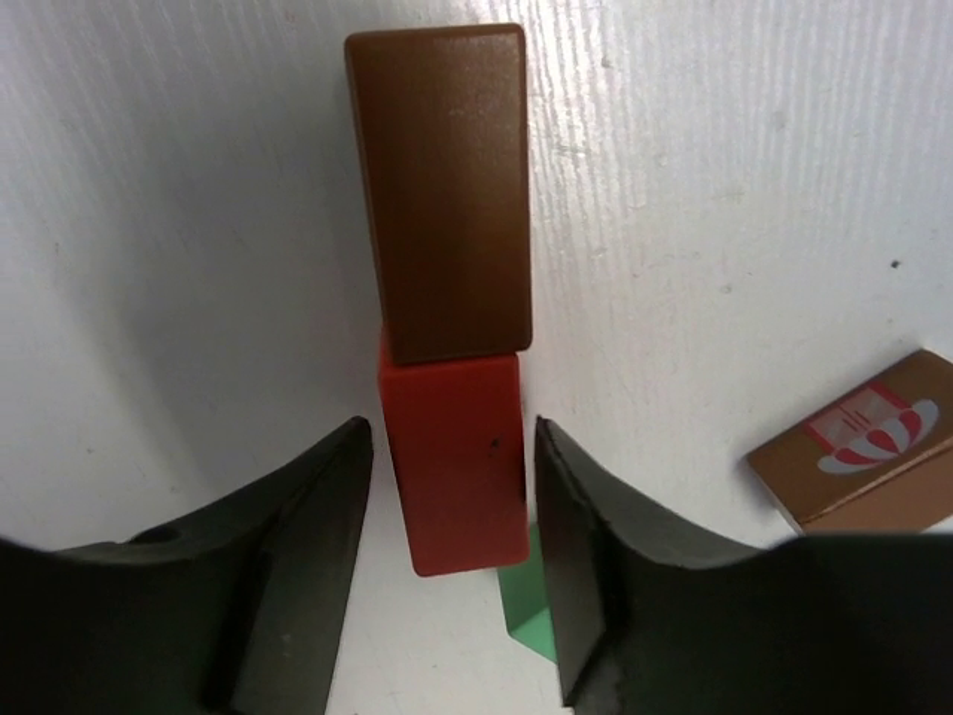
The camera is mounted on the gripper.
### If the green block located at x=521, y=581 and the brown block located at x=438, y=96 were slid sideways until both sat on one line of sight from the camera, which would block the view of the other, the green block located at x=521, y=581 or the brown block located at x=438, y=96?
the brown block

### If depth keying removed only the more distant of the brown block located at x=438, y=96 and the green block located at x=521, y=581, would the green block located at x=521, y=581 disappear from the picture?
yes

